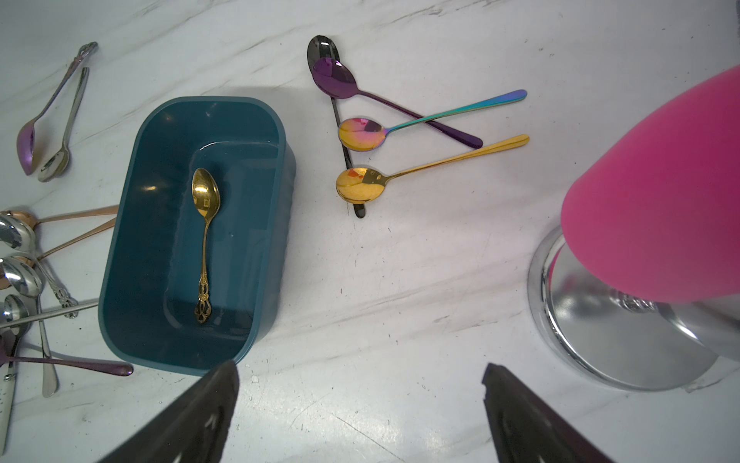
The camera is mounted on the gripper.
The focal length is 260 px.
Operator: Give me the side offset to the long iridescent spoon at (363, 134), measured from the fingertips.
Robot: right 0.2 cm
Operator: Looking down the gripper's axis, how far ahead of the tips is the long iridescent spoon at (363, 134)?
Robot: about 23.7 cm
Operator: What tool-frame translation puts the tip on the gold spoon at (360, 182)?
Robot: left 0.1 cm / up 1.0 cm / forward 20.2 cm
Operator: How far above or below the gripper's pointing line does the long iridescent spoon at (363, 134) sit in the in-hand camera?
Robot: up 5.0 cm
